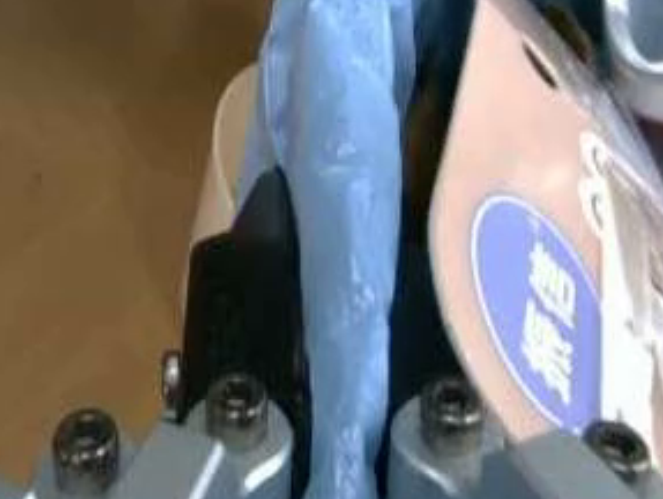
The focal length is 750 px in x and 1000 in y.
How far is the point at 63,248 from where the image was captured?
90.3 cm

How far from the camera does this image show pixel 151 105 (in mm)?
1048

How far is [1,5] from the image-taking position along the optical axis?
1.007 metres

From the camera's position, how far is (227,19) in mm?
1177

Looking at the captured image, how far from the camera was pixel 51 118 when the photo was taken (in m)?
0.970

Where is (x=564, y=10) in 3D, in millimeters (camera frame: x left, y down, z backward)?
(-50, -39, -169)

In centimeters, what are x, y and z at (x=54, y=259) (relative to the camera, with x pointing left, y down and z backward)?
(34.4, 1.0, -89.2)

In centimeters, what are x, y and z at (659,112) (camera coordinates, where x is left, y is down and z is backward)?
(-6.3, -2.0, -15.4)

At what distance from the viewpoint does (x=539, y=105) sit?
0.136 meters

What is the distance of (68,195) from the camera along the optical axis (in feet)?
3.069

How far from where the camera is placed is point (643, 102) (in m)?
0.156

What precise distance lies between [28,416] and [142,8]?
52.3 cm

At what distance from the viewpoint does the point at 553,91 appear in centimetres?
13.8
